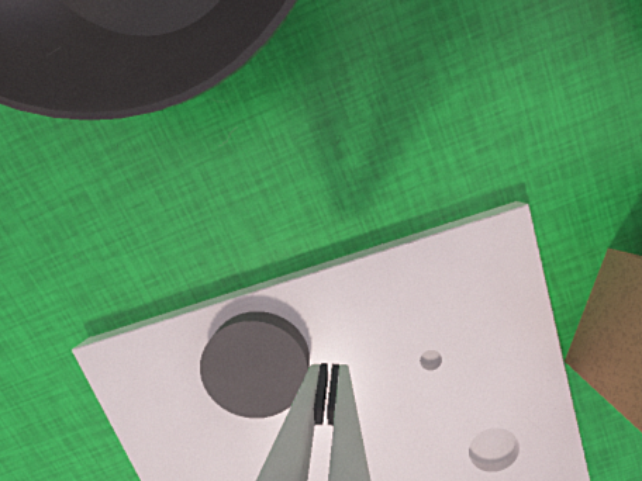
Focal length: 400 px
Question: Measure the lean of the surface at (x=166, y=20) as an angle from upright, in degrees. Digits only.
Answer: 90

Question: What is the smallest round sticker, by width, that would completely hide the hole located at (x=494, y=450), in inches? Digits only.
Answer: 1

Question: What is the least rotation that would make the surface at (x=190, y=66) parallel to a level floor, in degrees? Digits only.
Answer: 46

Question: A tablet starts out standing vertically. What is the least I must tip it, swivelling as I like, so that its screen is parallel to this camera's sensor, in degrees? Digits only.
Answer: 78

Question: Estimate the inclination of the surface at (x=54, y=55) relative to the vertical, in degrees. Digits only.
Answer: 45

